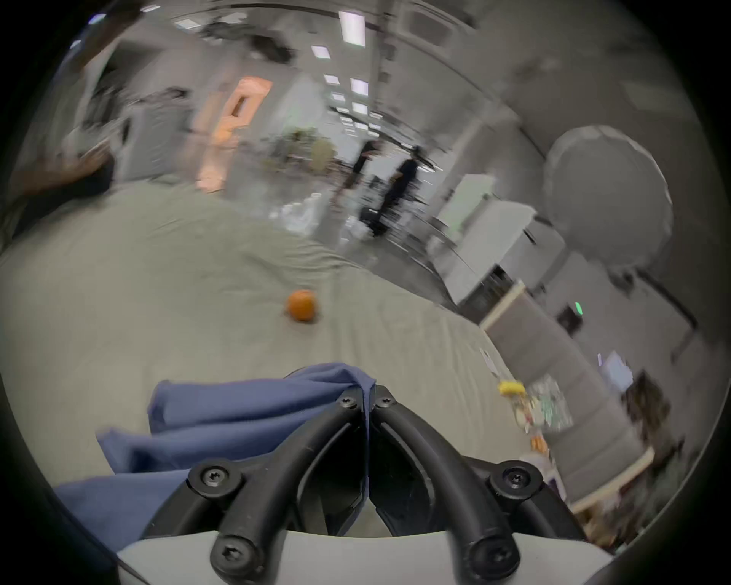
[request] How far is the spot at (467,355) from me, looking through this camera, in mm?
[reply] about 860 millimetres
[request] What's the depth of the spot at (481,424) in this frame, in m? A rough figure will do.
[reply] about 0.53 metres
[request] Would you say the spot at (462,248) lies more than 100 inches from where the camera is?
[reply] yes
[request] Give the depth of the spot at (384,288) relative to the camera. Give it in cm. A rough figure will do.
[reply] about 94 centimetres
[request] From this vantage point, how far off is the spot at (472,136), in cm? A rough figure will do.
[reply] about 445 centimetres
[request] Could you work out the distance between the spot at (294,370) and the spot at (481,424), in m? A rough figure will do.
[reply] about 0.58 metres
